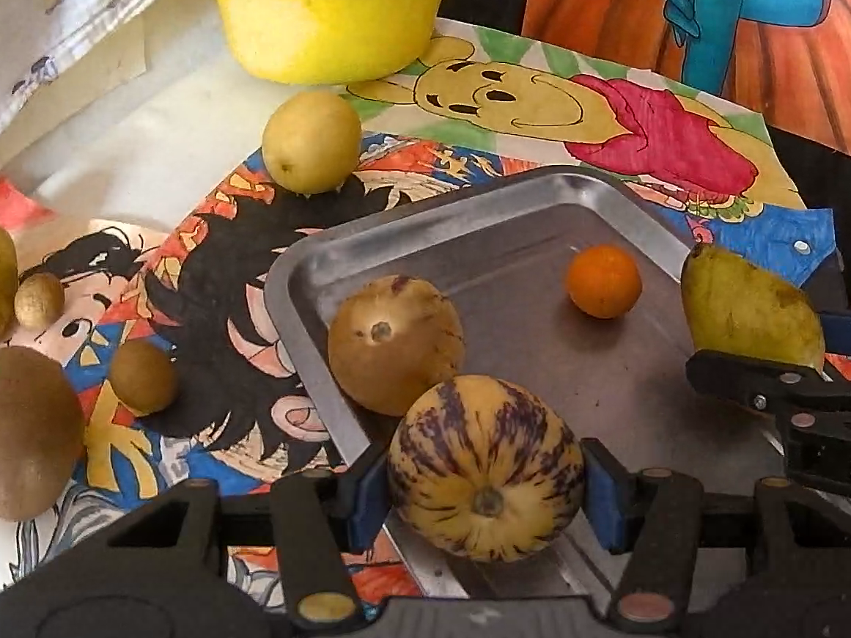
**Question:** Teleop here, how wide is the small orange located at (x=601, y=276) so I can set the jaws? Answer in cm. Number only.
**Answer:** 3.3

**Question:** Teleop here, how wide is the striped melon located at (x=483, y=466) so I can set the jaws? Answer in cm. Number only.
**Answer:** 4.9

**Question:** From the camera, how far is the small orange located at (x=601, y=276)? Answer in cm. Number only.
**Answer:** 23.0

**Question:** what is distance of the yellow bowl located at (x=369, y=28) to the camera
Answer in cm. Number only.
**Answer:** 33.4

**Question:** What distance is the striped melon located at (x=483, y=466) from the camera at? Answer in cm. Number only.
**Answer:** 12.2

